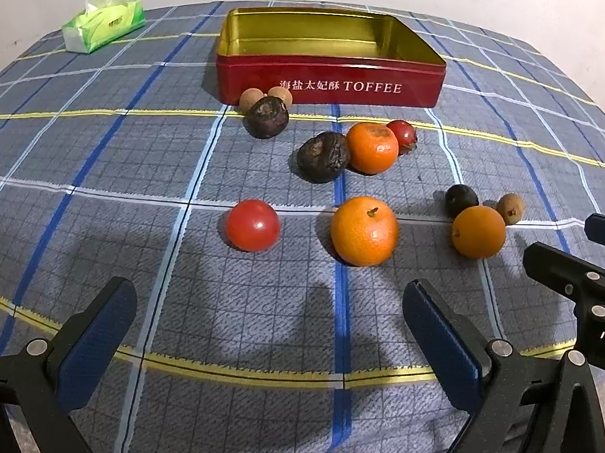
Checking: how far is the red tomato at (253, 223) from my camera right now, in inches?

Close to 6.8 in.

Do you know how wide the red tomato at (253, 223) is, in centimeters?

The red tomato at (253, 223): about 3.2 cm.

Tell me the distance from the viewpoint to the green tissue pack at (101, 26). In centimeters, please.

The camera is 42.1 cm from the green tissue pack at (101, 26).

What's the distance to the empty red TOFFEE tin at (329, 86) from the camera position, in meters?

Roughly 0.284 m from the viewpoint.

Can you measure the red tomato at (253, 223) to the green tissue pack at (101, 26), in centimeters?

About 46.5 cm.

